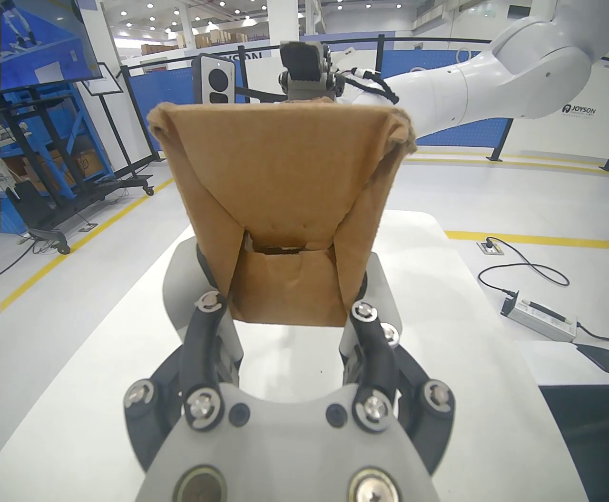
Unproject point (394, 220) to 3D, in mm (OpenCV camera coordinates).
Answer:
(250, -84, 543)

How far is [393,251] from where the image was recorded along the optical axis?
453mm

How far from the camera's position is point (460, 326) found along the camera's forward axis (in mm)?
311

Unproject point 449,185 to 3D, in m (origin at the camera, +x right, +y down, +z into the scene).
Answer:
(1.469, -0.648, 2.047)

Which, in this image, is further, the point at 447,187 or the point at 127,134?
the point at 127,134

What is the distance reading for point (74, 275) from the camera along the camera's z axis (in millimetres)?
1345

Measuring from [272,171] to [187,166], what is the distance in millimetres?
28

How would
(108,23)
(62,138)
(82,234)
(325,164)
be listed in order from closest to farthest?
(325,164), (82,234), (62,138), (108,23)

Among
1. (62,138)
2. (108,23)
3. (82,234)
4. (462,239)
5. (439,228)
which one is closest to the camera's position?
(439,228)

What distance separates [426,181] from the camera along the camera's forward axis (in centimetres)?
213.9

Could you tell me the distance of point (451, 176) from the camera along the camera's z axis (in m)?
2.203

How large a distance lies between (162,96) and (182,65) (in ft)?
1.387

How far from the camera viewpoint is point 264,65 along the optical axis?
2.314 m

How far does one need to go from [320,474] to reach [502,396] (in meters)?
0.318

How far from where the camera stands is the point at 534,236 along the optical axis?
1395 mm

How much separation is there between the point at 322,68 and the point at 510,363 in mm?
386

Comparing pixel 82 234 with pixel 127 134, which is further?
pixel 127 134

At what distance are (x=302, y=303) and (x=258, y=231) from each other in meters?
0.038

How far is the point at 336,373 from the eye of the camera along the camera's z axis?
0.881ft

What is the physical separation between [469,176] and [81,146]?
154.55 inches

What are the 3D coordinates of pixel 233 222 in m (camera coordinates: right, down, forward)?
(-0.022, -0.013, 0.088)

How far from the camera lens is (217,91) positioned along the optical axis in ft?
0.669

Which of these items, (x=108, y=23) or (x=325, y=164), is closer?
(x=325, y=164)
